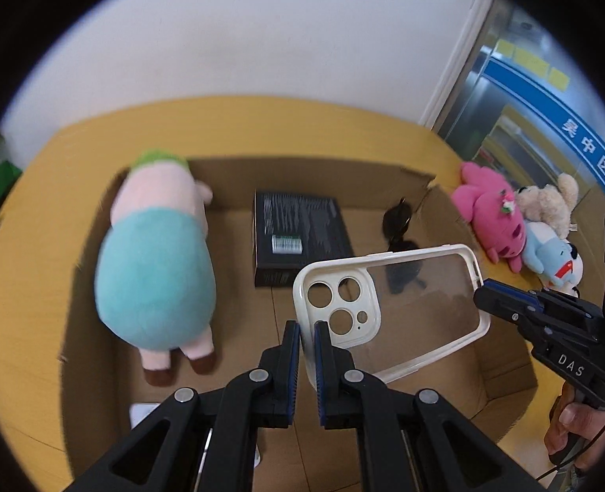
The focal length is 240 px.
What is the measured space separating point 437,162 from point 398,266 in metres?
0.605

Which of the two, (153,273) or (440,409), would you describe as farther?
(153,273)

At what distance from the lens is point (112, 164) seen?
12.88 inches

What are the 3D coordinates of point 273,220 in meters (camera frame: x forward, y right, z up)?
(0.245, -0.029, 0.026)

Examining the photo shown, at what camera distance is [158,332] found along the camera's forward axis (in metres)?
0.138

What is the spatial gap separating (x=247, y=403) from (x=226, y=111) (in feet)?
1.972

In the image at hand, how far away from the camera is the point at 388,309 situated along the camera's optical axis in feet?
0.452

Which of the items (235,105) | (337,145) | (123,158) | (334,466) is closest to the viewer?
(334,466)

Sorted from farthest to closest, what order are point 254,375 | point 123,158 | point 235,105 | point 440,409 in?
point 235,105
point 123,158
point 254,375
point 440,409

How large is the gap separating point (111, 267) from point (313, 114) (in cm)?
59.9

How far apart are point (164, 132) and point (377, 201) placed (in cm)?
44.1

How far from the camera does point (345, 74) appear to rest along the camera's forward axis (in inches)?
23.63

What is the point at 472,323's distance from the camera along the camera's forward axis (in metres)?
0.146

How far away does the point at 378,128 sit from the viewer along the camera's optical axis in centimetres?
62.2

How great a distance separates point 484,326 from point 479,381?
0.540 ft

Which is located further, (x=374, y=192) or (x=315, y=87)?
(x=315, y=87)

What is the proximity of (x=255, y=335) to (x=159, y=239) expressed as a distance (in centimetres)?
12.6

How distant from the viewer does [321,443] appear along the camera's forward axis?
16.2cm

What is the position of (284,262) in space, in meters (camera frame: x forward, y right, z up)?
(0.221, -0.017, -0.015)

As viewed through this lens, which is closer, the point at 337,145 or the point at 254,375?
the point at 254,375

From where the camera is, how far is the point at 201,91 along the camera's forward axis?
1.807 feet

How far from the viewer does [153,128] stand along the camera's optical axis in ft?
1.372

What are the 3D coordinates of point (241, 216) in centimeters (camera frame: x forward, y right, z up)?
(29.7, -7.6, 3.7)
